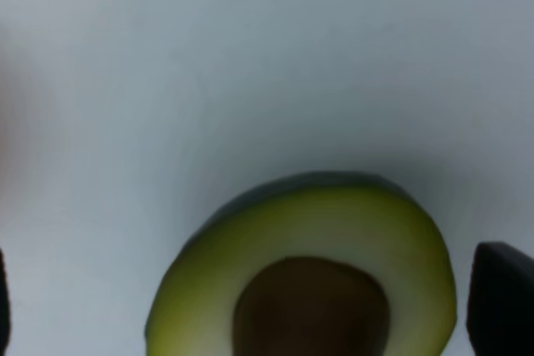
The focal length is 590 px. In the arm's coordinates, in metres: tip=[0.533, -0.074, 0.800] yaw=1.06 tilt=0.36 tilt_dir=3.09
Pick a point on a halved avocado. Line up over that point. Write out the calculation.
Halved avocado: pixel (321, 264)
Going straight down, the gripper lands at: (247, 239)
Gap right in the picture ≈ 0.018 m
Gap up in the picture ≈ -0.005 m
Picture right, in the arm's axes = (cos(yaw), sin(yaw)) = (cos(1.06), sin(1.06)) = (0.489, 0.872)
Picture up, in the arm's axes = (-sin(yaw), cos(yaw)) = (-0.872, 0.489)
Move = gap right × picture right + gap up × picture up = 0.018 × (0.489, 0.872) + (-0.005) × (-0.872, 0.489) = (0.013, 0.013) m
New position = tip + move = (0.533, -0.074) + (0.013, 0.013) = (0.546, -0.061) m
Length of the move = √(0.013² + 0.013²) = 0.018 m
Lined up to begin with (within 0.02 m)? 0.018 < 0.02, so yes
